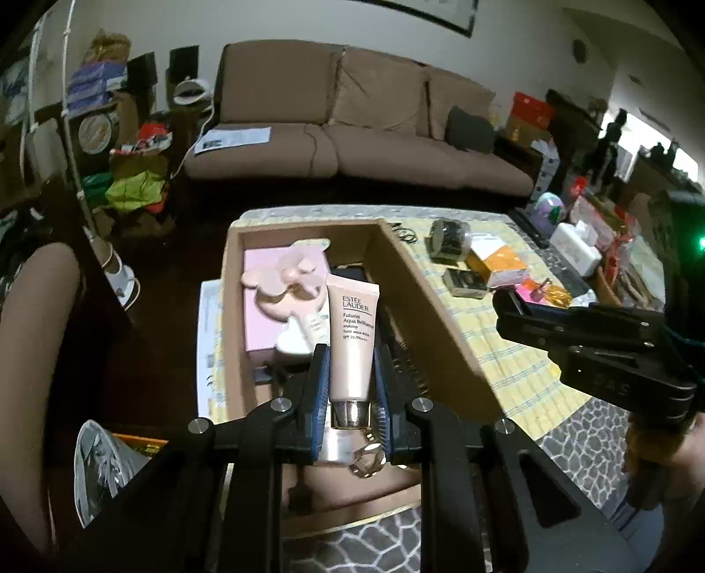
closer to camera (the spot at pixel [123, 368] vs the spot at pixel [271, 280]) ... the spot at pixel [271, 280]
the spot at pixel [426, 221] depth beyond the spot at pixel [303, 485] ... 41.5 cm
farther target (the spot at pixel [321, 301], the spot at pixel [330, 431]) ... the spot at pixel [321, 301]
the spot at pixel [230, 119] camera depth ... 116.3 cm
